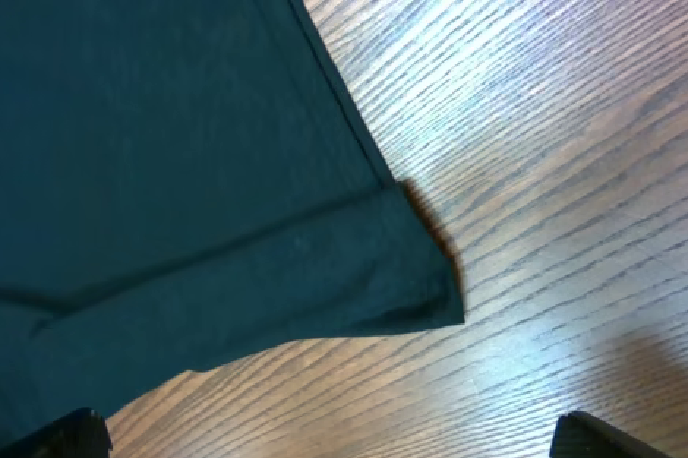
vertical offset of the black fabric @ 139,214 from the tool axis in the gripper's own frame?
The gripper should go 3.2 cm down.
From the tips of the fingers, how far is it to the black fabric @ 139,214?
Distance from the fingertips to the black fabric @ 139,214: 26.6 cm.
